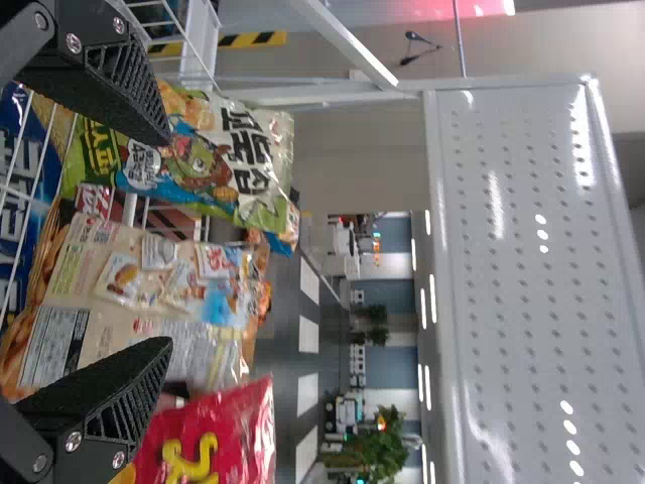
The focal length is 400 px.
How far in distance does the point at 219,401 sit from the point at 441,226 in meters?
0.27

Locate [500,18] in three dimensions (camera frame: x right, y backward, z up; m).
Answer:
(0.779, -1.767, 0.996)

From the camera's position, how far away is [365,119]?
1745 mm

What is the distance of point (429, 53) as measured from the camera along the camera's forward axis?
1752mm

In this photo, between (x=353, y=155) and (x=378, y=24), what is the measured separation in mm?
645

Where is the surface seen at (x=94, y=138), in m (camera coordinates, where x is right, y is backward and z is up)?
(-0.221, -0.374, 0.096)

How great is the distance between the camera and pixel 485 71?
5.654 ft

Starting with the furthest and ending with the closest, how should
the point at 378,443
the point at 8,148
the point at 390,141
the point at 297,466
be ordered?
the point at 378,443
the point at 297,466
the point at 390,141
the point at 8,148

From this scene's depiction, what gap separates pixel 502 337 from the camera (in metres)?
0.37

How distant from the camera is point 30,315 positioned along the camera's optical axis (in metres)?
0.31

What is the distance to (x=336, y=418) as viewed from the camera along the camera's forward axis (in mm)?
7781

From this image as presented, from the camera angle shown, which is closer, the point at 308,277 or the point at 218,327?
the point at 218,327

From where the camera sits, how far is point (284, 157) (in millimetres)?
468

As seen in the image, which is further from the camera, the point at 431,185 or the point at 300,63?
the point at 300,63

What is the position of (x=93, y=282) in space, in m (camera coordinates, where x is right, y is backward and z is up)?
(-0.190, -0.321, -0.035)

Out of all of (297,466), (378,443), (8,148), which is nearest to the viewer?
(8,148)

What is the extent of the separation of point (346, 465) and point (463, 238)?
7818 millimetres

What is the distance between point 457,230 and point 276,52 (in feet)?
5.95

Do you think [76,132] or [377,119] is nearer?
[76,132]

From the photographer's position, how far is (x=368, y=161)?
1.84m

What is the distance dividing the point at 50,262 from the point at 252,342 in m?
0.19

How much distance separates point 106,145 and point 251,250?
0.557 feet

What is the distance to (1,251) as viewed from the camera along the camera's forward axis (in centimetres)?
35.2
